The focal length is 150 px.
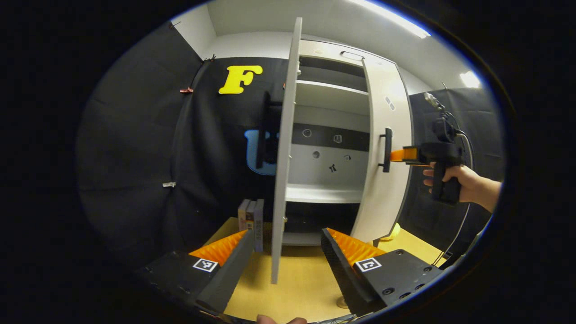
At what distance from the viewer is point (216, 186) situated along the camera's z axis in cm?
83.1

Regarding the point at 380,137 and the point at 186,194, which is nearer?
the point at 380,137

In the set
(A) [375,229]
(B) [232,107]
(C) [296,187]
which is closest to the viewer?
(A) [375,229]

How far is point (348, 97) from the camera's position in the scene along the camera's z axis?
20.21 inches

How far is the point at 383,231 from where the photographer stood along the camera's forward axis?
411 millimetres

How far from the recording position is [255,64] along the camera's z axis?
0.815 meters

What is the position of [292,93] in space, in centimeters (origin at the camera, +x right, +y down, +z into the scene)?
(0.7, -11.7, 18.5)

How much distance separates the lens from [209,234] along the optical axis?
2.691 ft

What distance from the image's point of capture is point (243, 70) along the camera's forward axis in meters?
0.806

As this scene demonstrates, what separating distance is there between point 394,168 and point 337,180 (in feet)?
1.256

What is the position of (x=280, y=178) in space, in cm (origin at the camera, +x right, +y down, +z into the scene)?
(-1.0, 2.1, 19.7)

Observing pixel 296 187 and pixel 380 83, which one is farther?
pixel 296 187

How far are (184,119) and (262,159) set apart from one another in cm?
60.6

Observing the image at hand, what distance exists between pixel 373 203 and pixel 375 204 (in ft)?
0.033

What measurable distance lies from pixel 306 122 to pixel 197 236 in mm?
1131

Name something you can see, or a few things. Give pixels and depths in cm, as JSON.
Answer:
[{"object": "cabinet", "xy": [333, 135], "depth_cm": 71.7}]

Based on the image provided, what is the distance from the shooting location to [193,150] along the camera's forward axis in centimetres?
76.2

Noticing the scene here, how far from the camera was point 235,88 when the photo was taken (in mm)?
807
